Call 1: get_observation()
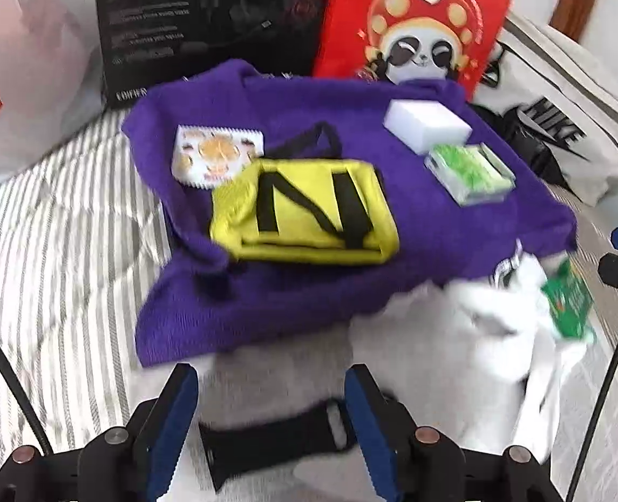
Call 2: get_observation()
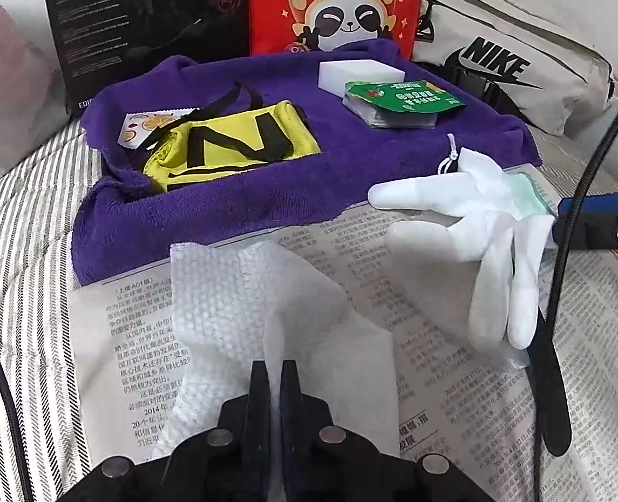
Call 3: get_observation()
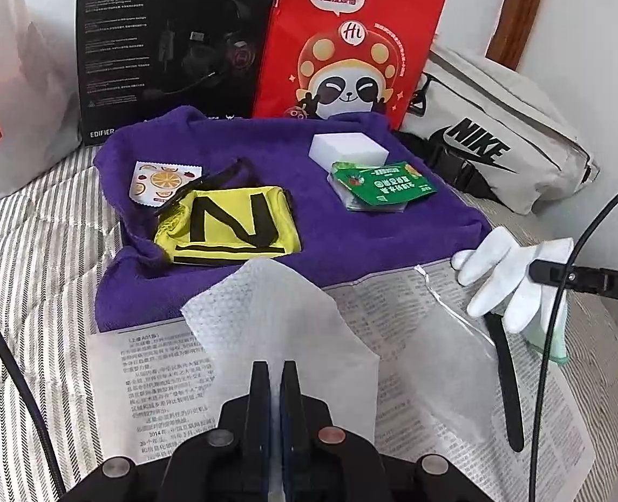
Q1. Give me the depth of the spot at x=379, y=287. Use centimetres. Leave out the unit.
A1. 25.9

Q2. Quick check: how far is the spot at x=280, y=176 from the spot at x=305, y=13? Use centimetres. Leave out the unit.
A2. 20.2

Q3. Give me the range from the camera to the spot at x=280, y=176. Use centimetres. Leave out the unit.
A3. 33.3

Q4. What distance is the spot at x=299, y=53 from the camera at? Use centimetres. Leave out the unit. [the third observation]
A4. 34.4

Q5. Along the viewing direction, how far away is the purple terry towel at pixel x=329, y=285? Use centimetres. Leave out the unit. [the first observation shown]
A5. 14.3

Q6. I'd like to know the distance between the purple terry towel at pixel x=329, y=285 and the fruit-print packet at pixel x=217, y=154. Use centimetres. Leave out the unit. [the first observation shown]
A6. 13.3

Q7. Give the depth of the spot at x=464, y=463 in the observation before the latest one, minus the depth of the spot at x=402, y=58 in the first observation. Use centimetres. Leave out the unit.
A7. -21.1

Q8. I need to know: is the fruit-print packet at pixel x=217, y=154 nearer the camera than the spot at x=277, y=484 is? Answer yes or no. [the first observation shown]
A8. no

